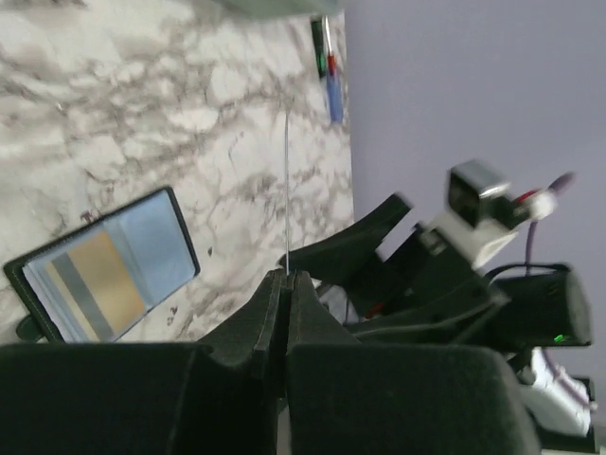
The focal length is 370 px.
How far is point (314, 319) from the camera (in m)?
0.091
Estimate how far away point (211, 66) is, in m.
0.425
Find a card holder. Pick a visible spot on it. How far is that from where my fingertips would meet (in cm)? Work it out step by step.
Where the fingertips would meet: pixel (289, 279), depth ≈ 14.9 cm
Card holder: pixel (87, 284), depth ≈ 29.9 cm
Ahead = object depth - fingertip depth = 29.9 - 14.9 = 15.0 cm
Right of the fingertips ≈ -17.1 cm
Down from the fingertips ≈ 2.4 cm
Straight-line distance = √(ahead² + right² + down²) = √(15.0² + (-17.1)² + 2.4²) = 22.9 cm
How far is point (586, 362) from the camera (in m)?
0.704
